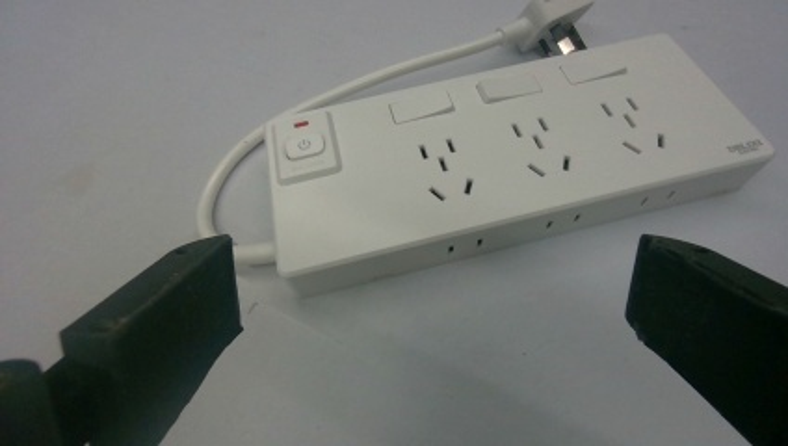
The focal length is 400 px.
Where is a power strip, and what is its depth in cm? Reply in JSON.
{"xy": [521, 168], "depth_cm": 17.2}
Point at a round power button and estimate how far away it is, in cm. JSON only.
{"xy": [302, 147], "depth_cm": 18.4}
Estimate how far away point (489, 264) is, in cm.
17.8
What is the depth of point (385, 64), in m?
0.248
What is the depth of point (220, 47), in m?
0.270
